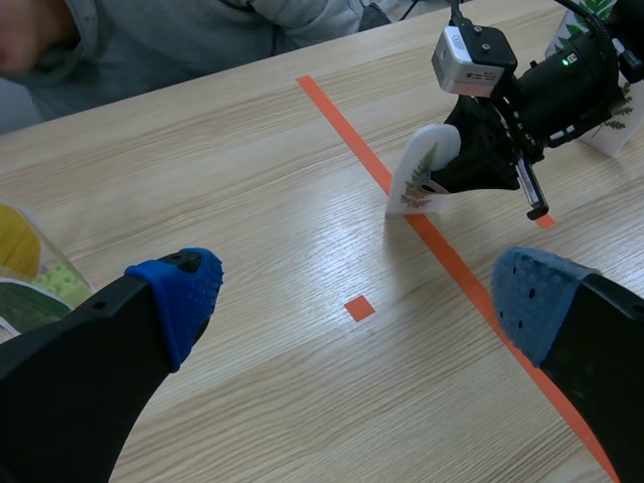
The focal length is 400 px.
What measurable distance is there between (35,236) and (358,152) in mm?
314

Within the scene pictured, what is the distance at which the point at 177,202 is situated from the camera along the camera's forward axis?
0.413 meters

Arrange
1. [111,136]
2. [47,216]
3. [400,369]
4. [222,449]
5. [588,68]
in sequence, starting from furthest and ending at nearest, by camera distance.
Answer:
[111,136] > [47,216] > [400,369] > [222,449] > [588,68]

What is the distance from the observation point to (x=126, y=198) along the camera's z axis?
416 millimetres

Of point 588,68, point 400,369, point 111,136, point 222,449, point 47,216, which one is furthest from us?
point 111,136

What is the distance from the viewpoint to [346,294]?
1.161 feet

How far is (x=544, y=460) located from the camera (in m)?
0.281

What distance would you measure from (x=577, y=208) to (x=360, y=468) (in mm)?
328

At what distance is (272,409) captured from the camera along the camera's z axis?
0.304 metres

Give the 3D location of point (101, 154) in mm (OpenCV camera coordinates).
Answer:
(-258, -109, 451)

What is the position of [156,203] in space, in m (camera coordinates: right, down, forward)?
(-0.177, -0.048, 0.412)

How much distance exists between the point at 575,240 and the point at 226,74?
0.459 m

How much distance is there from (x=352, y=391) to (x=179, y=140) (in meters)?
0.343

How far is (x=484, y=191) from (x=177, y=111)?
1.231 feet

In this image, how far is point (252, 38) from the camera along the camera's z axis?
2.118 ft

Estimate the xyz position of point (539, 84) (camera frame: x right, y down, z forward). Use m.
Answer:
(0.146, -0.113, 0.266)

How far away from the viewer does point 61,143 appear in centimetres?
46.2

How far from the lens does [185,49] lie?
2.019 feet

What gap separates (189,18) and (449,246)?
500 millimetres

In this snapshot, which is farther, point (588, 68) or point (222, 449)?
point (222, 449)

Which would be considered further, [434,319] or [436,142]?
[434,319]

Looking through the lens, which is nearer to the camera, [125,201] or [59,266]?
[59,266]

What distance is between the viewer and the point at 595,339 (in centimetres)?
8.3
